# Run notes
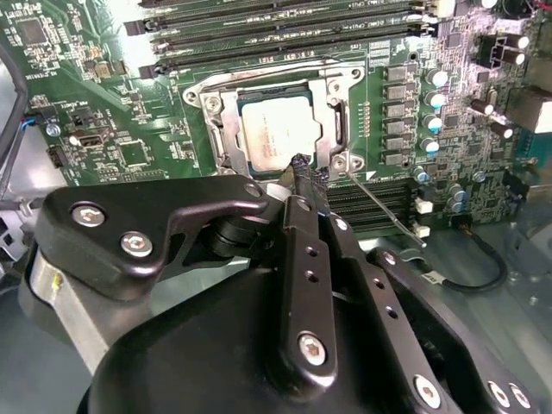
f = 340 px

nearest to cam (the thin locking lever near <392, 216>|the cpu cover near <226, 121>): the cpu cover
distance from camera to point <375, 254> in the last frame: 0.115 m
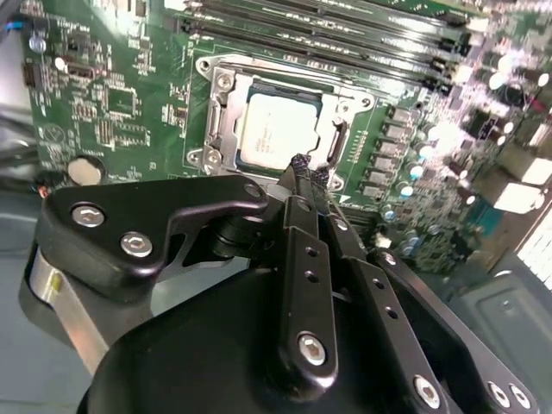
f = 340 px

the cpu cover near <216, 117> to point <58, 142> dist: 0.101 m
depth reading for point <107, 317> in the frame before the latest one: 0.066 m
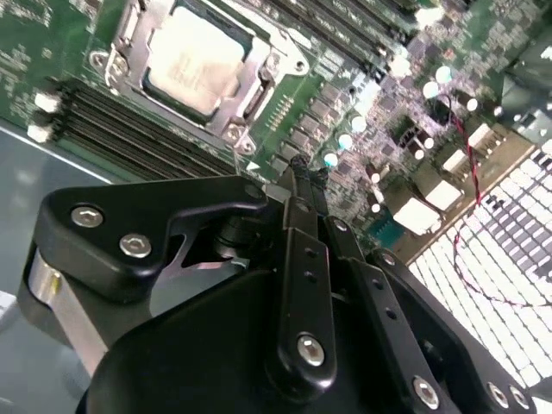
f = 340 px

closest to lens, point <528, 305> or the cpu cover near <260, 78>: point <528, 305>
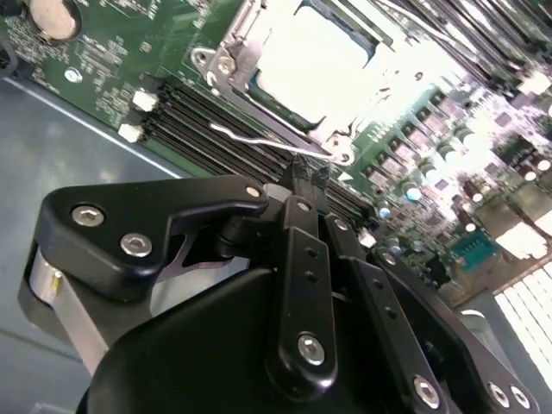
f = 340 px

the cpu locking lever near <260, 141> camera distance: 0.192 m
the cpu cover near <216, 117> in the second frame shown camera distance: 0.196 m
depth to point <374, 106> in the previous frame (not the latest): 0.194 m
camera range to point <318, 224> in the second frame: 0.124 m
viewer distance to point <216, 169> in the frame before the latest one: 0.216 m
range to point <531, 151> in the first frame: 0.212 m
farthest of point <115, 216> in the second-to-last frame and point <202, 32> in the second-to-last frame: point <202, 32> in the second-to-last frame
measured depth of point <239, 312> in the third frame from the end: 0.072 m
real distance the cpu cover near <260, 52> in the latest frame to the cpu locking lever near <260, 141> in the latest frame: 0.048 m
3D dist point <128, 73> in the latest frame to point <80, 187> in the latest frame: 0.121 m
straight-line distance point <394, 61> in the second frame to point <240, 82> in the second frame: 0.085 m
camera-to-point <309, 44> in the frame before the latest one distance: 0.177 m
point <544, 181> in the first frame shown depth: 0.205 m
